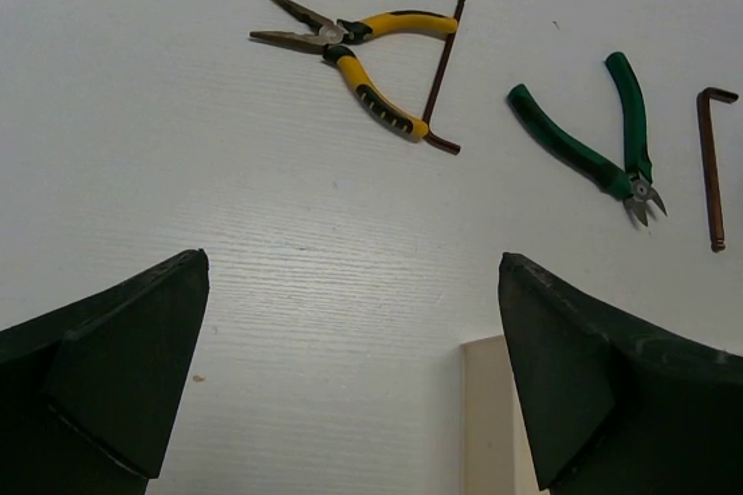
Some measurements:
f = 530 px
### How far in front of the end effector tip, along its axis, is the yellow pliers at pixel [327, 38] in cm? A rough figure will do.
27

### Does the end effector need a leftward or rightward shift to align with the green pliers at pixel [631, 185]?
right

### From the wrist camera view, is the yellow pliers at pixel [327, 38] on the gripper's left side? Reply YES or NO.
YES

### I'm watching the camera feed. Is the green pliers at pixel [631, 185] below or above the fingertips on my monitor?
above

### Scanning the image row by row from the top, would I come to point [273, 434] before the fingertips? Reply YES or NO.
NO

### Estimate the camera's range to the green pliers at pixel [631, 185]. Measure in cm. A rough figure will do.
42

